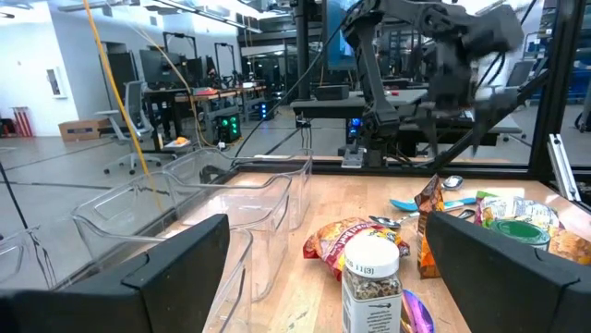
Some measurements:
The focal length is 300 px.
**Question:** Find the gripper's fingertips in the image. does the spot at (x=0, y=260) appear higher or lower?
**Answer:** lower

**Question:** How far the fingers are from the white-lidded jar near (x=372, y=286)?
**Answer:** approximately 15.8 centimeters

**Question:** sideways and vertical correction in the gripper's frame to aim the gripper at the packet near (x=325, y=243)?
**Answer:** 2.6 centimeters right; 17.8 centimeters down

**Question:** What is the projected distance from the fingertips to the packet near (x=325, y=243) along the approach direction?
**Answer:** approximately 25.2 centimeters

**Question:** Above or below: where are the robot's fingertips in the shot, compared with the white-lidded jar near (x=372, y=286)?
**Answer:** above

